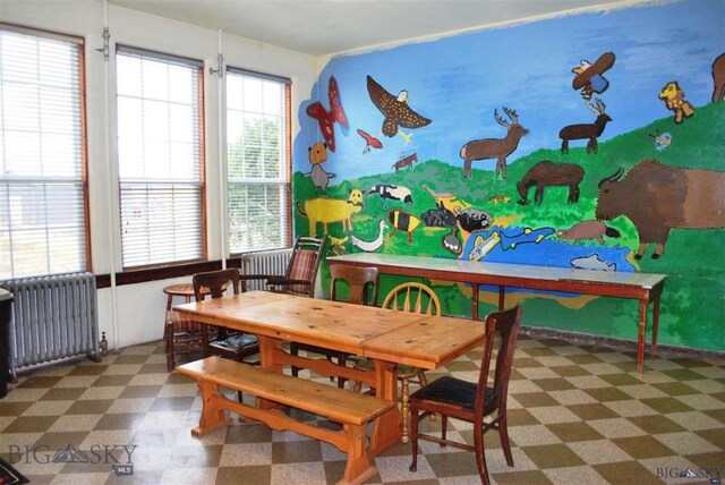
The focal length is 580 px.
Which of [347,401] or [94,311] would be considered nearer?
[347,401]

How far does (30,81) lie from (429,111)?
388cm

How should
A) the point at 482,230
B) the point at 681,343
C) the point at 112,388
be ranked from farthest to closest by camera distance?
1. the point at 482,230
2. the point at 681,343
3. the point at 112,388

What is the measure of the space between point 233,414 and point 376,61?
14.8 feet

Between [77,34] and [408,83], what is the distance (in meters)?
3.39

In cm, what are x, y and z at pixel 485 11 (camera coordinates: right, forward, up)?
(118, 557, 221)

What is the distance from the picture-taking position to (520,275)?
5215mm

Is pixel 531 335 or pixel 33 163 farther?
pixel 531 335

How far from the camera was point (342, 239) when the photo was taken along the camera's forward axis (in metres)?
7.38

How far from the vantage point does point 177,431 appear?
366 centimetres

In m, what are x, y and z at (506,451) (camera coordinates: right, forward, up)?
(0.79, 3.19, -1.15)

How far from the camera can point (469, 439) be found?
3.54 m

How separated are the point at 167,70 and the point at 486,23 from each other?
3.26 m

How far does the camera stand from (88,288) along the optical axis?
5.04 metres

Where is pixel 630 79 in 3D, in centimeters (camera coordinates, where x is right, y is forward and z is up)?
(243, 528, 147)

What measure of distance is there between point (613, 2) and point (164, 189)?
4.59 meters

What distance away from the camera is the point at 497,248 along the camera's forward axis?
6105 millimetres

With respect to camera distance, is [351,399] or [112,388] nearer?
[351,399]

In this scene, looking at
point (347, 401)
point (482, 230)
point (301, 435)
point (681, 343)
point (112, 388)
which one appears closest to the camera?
point (347, 401)

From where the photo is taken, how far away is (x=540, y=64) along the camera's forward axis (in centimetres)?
573

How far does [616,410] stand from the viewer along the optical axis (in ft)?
13.0

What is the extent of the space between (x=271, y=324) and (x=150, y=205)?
9.44ft

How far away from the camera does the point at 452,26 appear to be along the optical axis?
239 inches
